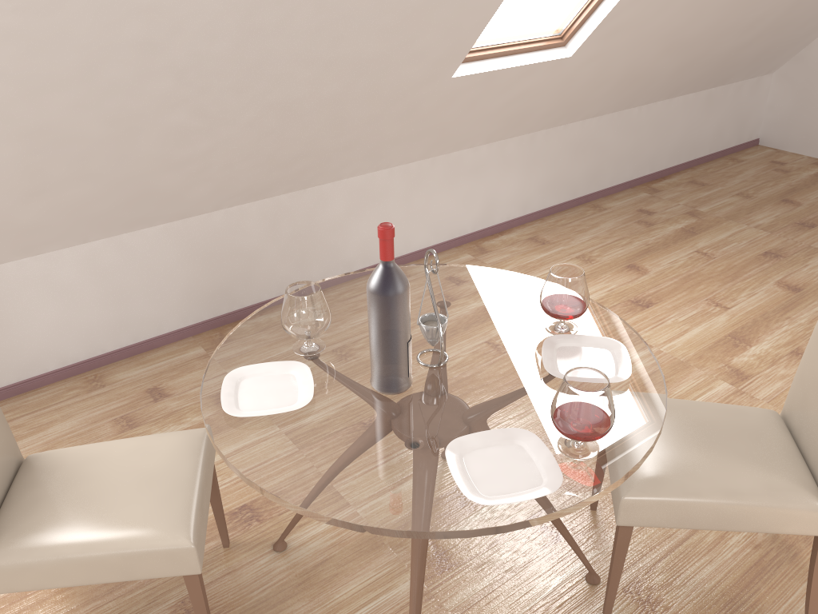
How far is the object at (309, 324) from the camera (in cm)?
191.7
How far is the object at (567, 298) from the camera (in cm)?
198.2
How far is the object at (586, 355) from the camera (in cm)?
186.0
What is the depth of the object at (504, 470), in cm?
150.7
